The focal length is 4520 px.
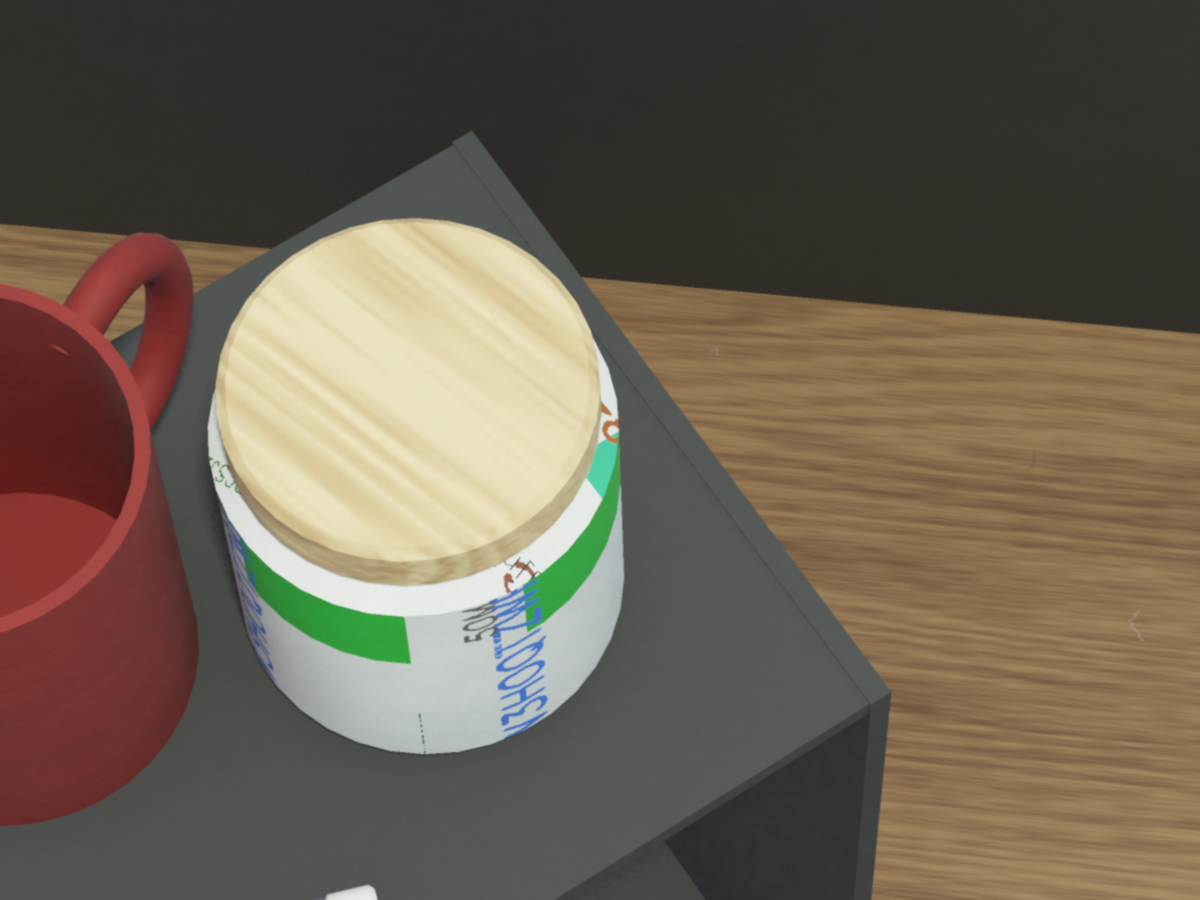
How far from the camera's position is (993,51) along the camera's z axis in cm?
113.7

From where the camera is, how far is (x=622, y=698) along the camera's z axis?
938mm

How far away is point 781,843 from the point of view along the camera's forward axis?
1.072 meters

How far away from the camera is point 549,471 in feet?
2.807

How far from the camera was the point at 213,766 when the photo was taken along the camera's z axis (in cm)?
93.3

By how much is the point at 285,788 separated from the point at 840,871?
161mm

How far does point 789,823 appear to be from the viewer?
3.458ft

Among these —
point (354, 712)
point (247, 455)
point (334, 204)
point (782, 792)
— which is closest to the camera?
point (247, 455)

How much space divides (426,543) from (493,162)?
0.166m

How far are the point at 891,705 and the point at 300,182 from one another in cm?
21.6

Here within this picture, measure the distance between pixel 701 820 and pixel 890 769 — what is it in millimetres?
85

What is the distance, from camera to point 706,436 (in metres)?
1.247

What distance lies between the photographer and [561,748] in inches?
36.73

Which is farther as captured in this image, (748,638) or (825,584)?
(825,584)

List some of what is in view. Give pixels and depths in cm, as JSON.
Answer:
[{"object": "jar", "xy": [420, 485], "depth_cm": 85.5}]

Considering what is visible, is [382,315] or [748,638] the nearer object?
[382,315]

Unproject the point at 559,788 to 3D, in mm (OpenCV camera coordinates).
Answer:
(-8, 70, 929)

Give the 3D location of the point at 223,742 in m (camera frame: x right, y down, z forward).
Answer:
(-0.078, 0.060, 0.935)
